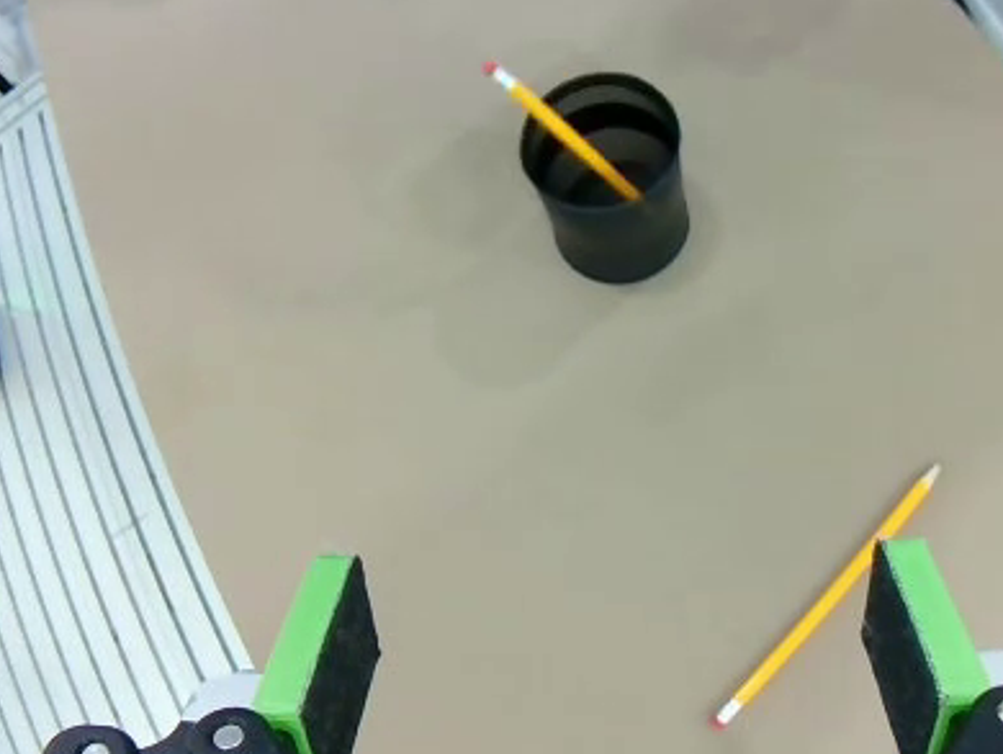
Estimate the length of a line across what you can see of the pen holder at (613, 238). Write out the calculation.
True size ~ 11.8 cm
Edge pixels: (594, 76), (612, 281)
Size in pixels = sqrt((612 - 594)**2 + (281 - 76)**2) = 206 px
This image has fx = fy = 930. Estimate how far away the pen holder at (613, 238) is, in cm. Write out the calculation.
Depth = focal length * true size / size in pixels = 930 * 11.8 / 206 = 53.3 cm
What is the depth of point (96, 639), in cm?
64.1
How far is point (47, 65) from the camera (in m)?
0.684
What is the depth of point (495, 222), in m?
0.572
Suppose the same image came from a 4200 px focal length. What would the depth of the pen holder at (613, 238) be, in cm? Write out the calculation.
Depth = focal length * true size / size in pixels = 4200 * 11.8 / 206 = 240.6 cm
